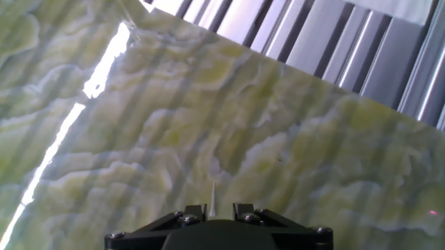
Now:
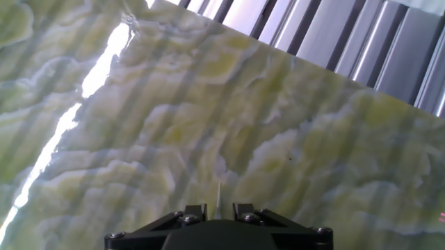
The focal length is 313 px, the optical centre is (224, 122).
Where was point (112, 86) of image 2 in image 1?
[113, 92]
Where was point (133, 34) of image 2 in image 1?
[132, 43]
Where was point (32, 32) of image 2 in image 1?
[38, 41]
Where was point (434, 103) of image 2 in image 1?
[415, 108]
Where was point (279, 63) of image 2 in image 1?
[269, 70]
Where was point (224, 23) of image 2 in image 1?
[218, 33]
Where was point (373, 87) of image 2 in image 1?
[358, 92]
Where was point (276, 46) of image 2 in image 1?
[267, 55]
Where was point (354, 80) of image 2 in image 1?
[340, 86]
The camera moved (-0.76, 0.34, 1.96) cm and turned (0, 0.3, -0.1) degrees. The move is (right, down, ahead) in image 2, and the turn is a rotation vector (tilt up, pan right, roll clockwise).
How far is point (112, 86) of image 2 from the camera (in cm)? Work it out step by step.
In image 1: (113, 92)
Lens distortion: small
Without the rotation = (113, 92) rotated by (0, -0.3, 0.1) degrees = (111, 92)
Parallax in y = 92 - 86 = 6 px, too small to triangulate
Depth ≈ 30.4 cm
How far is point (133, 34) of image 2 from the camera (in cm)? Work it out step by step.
In image 1: (132, 43)
Lens distortion: small
Without the rotation = (132, 43) rotated by (0, -0.3, 0.1) degrees = (130, 43)
Parallax in y = 43 - 34 = 9 px, too small to triangulate
Depth ≈ 31.5 cm
